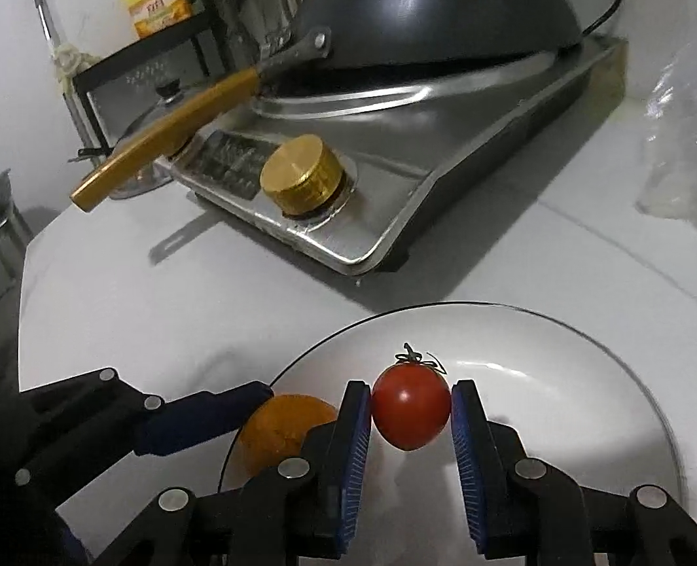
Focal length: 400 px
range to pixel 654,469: 10 cm
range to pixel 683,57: 15 cm
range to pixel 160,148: 28 cm
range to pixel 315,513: 7 cm
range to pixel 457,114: 21 cm
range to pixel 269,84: 30 cm
